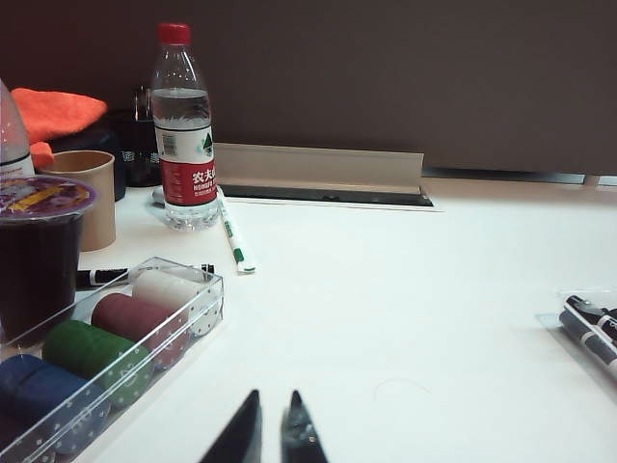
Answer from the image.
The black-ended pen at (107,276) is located 14.6 inches from the end effector's fingertips.
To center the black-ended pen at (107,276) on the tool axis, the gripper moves 7.5 inches to the left and 6.2 inches down.
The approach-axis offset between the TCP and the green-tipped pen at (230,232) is 15.4 inches.
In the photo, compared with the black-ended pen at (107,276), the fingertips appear lower.
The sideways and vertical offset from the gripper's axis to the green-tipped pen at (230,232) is 3.8 inches to the left and 6.8 inches down.
